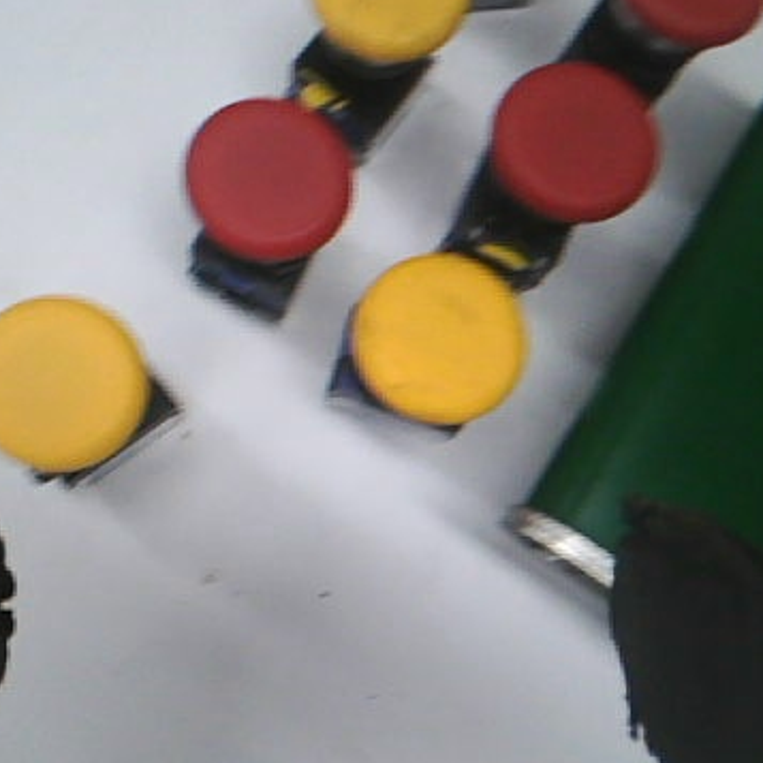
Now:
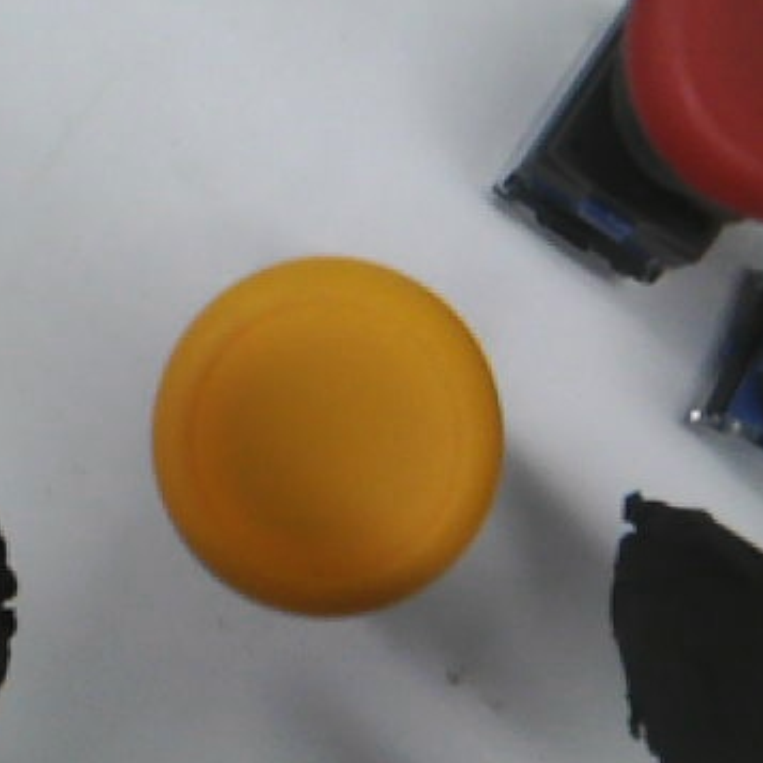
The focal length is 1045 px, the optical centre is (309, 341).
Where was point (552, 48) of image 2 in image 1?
hidden
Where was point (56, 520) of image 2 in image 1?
out of view
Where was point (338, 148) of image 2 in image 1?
[96, 262]
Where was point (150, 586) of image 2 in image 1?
out of view
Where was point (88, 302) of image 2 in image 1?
out of view
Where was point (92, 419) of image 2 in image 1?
out of view
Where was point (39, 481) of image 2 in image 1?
out of view
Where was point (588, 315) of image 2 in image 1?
[263, 346]
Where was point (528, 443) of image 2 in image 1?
[235, 430]
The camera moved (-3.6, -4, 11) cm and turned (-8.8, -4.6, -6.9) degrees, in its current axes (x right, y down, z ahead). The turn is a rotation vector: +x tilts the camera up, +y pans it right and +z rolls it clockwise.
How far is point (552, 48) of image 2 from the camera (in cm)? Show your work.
Match in image 1: hidden, so can't triangulate
Depth ≈ 18.8 cm
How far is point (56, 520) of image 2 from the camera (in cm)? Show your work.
Match in image 1: out of view, so can't triangulate
Depth ≈ 18.7 cm
